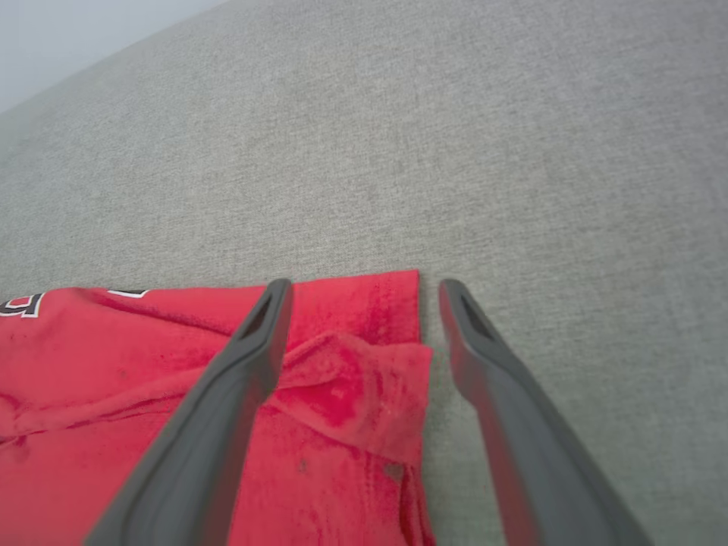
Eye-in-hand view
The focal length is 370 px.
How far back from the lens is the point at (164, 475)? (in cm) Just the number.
5.8

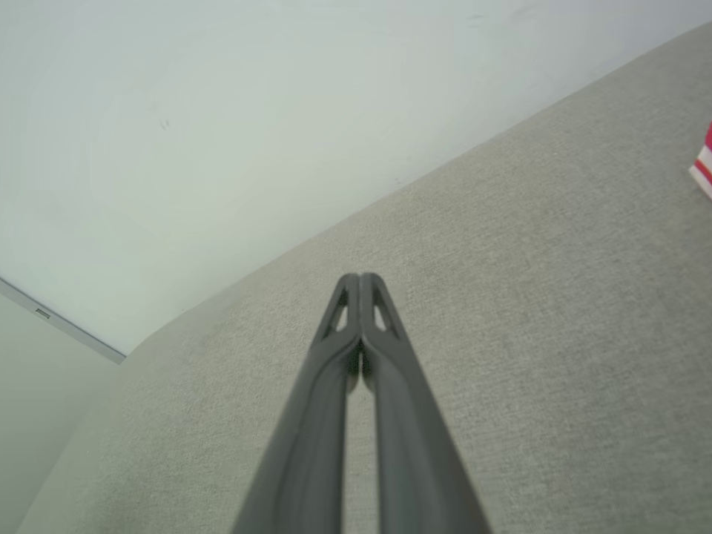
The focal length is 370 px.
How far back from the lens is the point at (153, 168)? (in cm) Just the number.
68.2

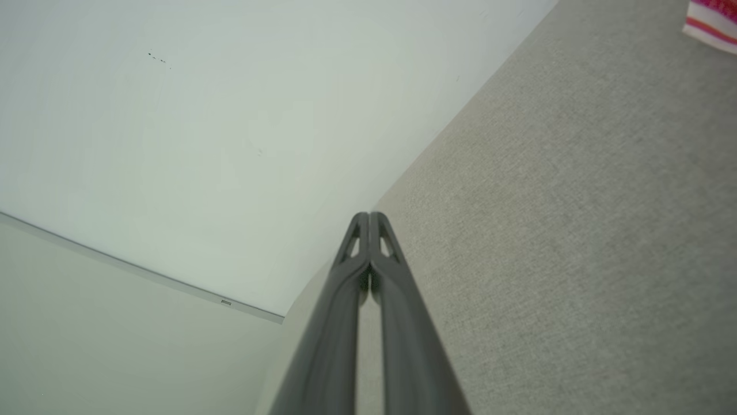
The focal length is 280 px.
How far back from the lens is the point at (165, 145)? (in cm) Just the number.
67.7

